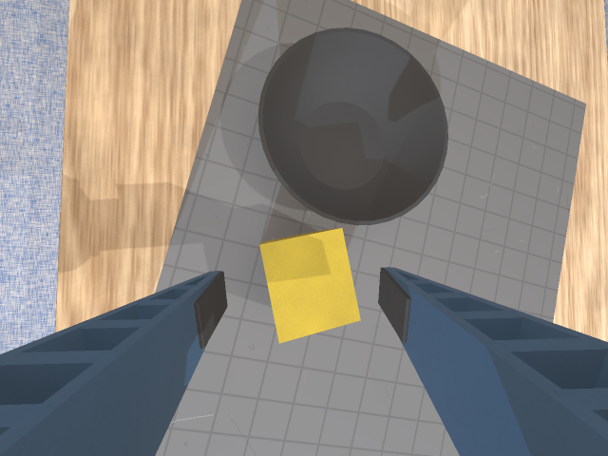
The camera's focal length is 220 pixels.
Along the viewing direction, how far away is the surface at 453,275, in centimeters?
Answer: 20.9
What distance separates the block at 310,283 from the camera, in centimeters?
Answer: 12.5
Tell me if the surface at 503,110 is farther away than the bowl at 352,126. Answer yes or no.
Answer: yes
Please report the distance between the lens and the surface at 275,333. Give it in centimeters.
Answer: 18.0
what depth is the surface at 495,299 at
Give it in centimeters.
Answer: 21.6
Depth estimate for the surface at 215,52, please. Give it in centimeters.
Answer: 18.1
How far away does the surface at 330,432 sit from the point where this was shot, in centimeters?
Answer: 18.4
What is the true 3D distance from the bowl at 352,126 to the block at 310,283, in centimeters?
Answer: 14.3
